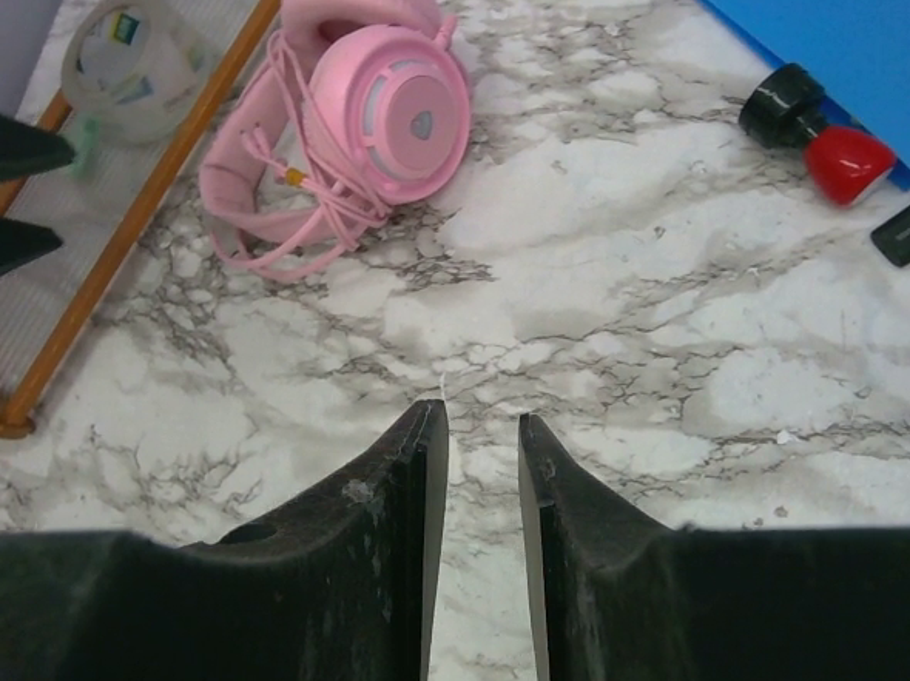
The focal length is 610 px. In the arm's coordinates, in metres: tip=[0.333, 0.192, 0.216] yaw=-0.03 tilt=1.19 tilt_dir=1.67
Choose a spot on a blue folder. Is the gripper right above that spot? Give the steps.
Blue folder: at (892, 43)
Going straight down, the gripper lands at: (608, 487)
Error right in the picture ≈ 0.172 m
Error up in the picture ≈ 0.223 m
Picture right, in the arm's axes = (cos(yaw), sin(yaw)) = (cos(-0.03), sin(-0.03)) = (1.000, -0.030)
Picture up, in the arm's axes = (-sin(yaw), cos(yaw)) = (0.030, 1.000)
Move = error right × picture right + error up × picture up = 0.172 × (1.000, -0.030) + 0.223 × (0.030, 1.000) = (0.179, 0.218) m
Goal = tip + move = (0.333, 0.192) + (0.179, 0.218) = (0.512, 0.410) m
Distance to move = √(0.179² + 0.218²) = 0.282 m
Lined up (within 0.02 m)? 0.282 ≥ 0.02, so no
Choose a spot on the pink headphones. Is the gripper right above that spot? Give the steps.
Pink headphones: at (361, 71)
Going straight down, the gripper lands at: (608, 487)
Error right in the picture ≈ -0.102 m
Error up in the picture ≈ 0.220 m
Picture right, in the arm's axes = (cos(yaw), sin(yaw)) = (cos(-0.03), sin(-0.03)) = (1.000, -0.030)
Picture up, in the arm's axes = (-sin(yaw), cos(yaw)) = (0.030, 1.000)
Move = error right × picture right + error up × picture up = -0.102 × (1.000, -0.030) + 0.220 × (0.030, 1.000) = (-0.095, 0.223) m
Goal = tip + move = (0.333, 0.192) + (-0.095, 0.223) = (0.238, 0.415) m
Distance to move = √((-0.095)² + 0.223²) = 0.242 m
Lined up (within 0.02 m)? 0.242 ≥ 0.02, so no
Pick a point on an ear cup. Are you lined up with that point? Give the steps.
Ear cup: at (389, 90)
Going straight down, the gripper lands at: (608, 487)
Error right in the picture ≈ -0.090 m
Error up in the picture ≈ 0.212 m
Picture right, in the arm's axes = (cos(yaw), sin(yaw)) = (cos(-0.03), sin(-0.03)) = (1.000, -0.030)
Picture up, in the arm's axes = (-sin(yaw), cos(yaw)) = (0.030, 1.000)
Move = error right × picture right + error up × picture up = -0.090 × (1.000, -0.030) + 0.212 × (0.030, 1.000) = (-0.084, 0.215) m
Goal = tip + move = (0.333, 0.192) + (-0.084, 0.215) = (0.249, 0.407) m
Distance to move = √((-0.084)² + 0.215²) = 0.231 m
Lined up (within 0.02 m)? 0.231 ≥ 0.02, so no
